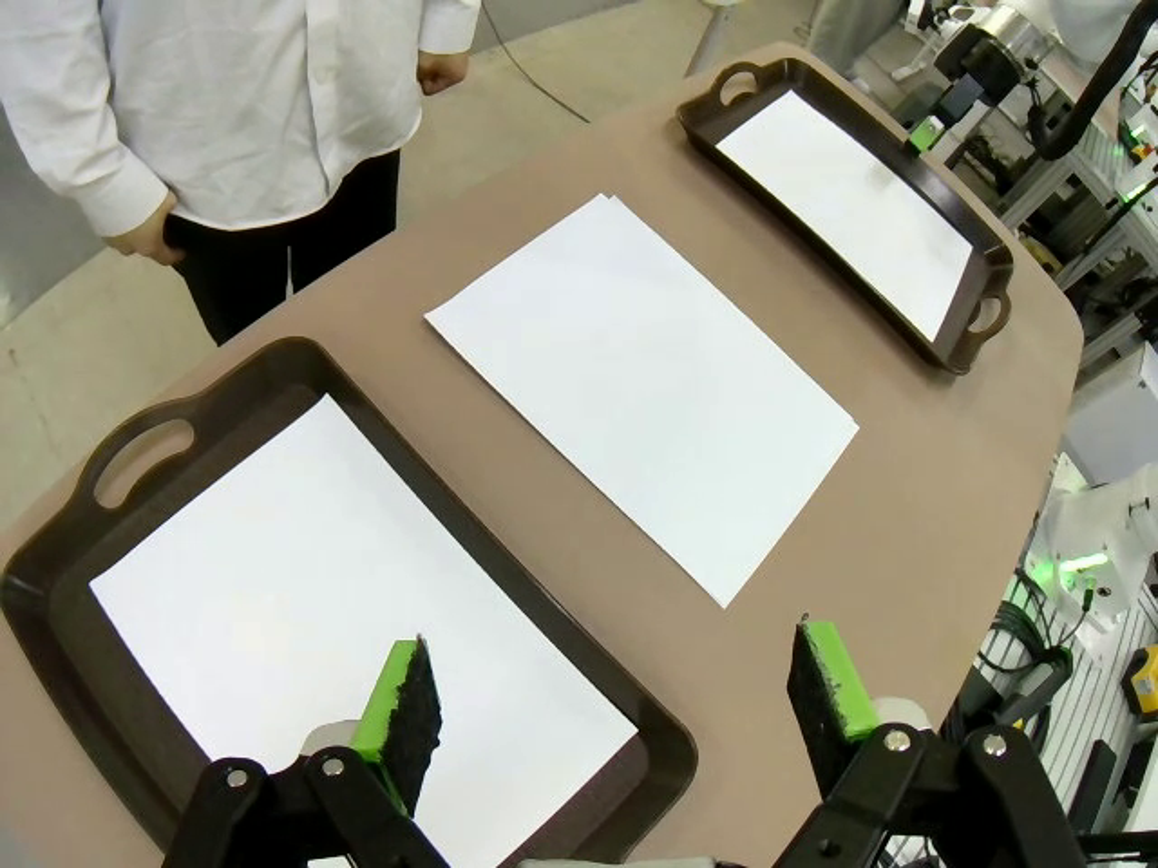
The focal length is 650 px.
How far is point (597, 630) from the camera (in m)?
0.411
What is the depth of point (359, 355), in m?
0.442
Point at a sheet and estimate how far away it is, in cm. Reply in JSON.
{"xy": [798, 154], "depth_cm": 65.2}
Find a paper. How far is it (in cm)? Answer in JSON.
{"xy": [608, 342], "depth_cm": 49.7}
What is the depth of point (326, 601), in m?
0.371
